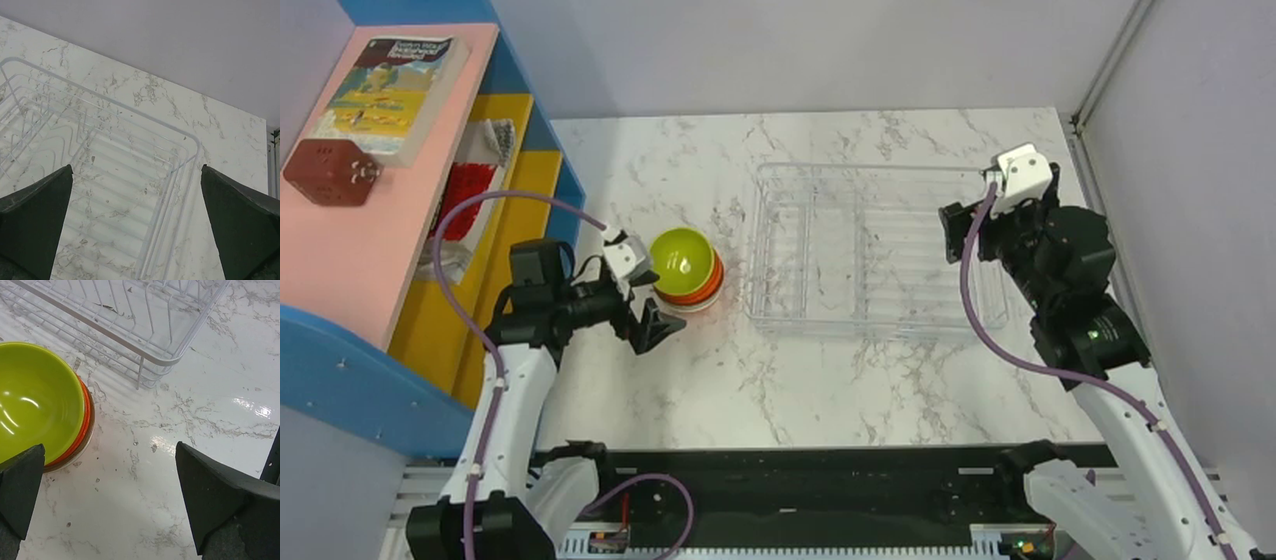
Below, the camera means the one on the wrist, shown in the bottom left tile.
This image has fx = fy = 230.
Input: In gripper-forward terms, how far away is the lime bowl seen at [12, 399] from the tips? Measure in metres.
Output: Approximately 0.079 m.
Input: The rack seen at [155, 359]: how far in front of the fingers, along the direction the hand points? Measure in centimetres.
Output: About 10.3 cm, forward only.
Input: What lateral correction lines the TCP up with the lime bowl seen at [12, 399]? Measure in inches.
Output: That's 3.8 in to the left.
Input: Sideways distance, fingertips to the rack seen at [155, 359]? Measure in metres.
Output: Just about 0.043 m to the right.
